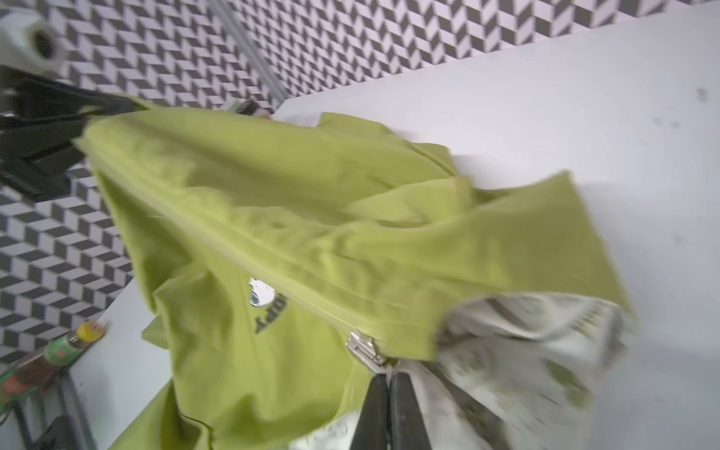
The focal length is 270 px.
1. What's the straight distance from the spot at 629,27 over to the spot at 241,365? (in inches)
It comes to 21.5 inches.
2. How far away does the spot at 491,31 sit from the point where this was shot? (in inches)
Roughly 16.7 inches from the viewpoint.
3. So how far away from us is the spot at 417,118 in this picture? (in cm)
41.6 centimeters from the camera.
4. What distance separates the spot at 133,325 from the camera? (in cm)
That's 48.4 centimeters.
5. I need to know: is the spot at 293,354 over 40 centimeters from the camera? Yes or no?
No
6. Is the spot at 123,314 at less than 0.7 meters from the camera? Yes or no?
Yes
